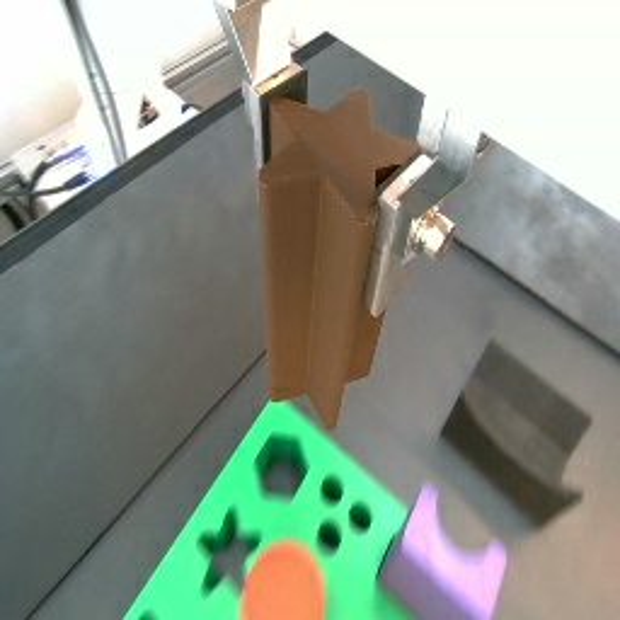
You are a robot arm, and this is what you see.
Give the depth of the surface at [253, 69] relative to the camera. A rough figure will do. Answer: Around 5 inches
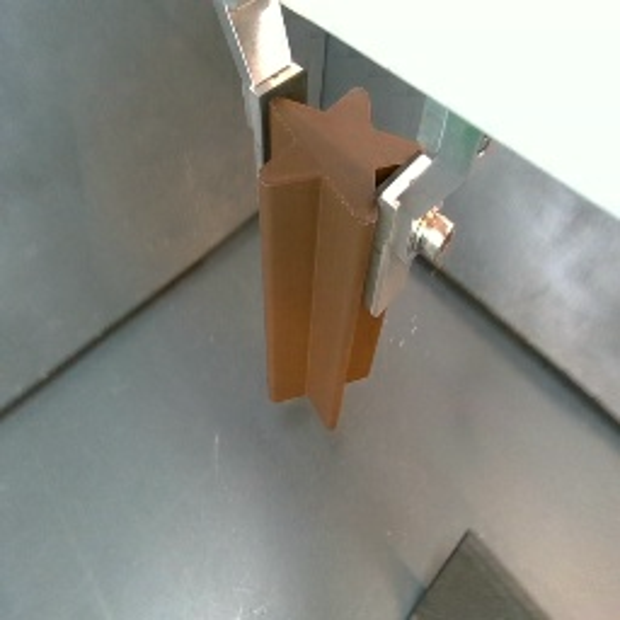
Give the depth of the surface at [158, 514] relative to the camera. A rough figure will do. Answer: Around 8 inches
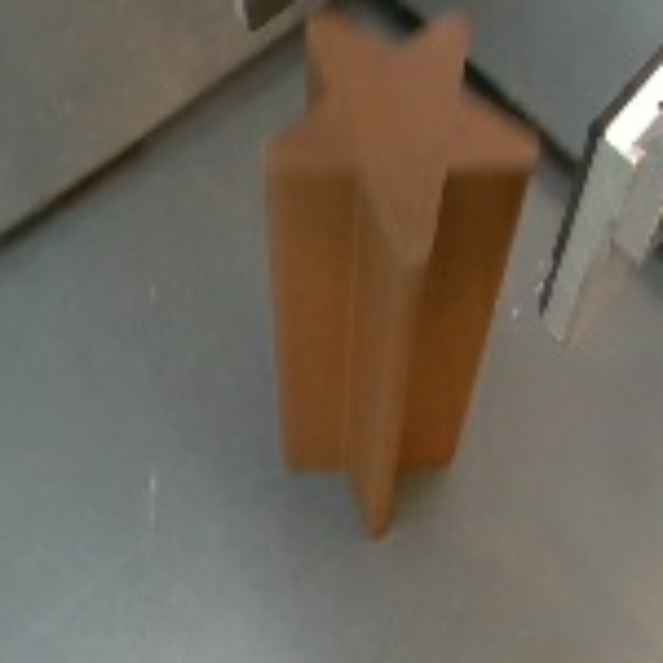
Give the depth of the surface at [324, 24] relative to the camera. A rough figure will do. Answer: Around 6 inches
